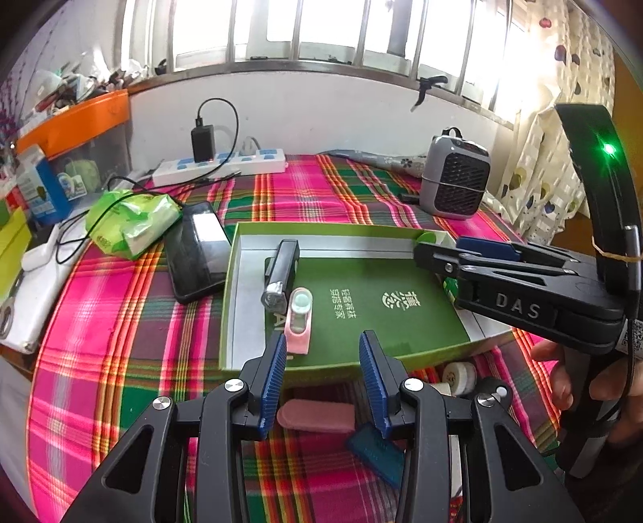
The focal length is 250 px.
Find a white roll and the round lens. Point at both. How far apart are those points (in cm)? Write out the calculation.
White roll: pixel (456, 374), depth ≈ 15.3 cm
Round lens: pixel (299, 322), depth ≈ 17.0 cm
Offset in the image plane ≈ 12.2 cm
Depth offset = 17.0 - 15.3 = 1.7 cm
Distance = √(offset in the image plane² + depth offset²) = √(12.2² + 1.7²) = 12.3 cm
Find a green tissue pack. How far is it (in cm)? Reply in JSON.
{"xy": [132, 223], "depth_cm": 20.9}
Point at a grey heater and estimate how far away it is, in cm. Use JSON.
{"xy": [456, 177], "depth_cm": 30.3}
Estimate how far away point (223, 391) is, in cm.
7.2
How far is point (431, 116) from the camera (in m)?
0.471
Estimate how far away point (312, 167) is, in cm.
44.7
